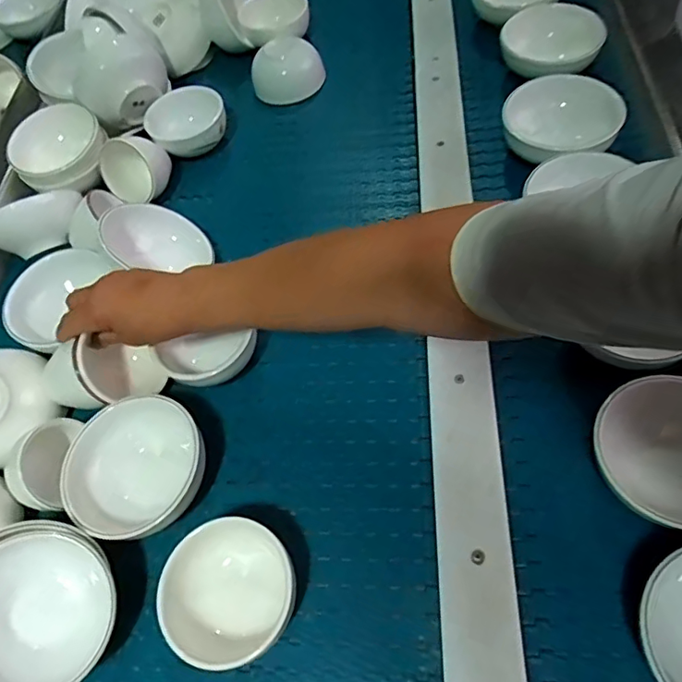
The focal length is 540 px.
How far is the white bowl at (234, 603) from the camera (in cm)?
40.9
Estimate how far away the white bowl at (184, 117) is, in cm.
69.1
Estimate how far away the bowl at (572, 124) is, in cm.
60.7
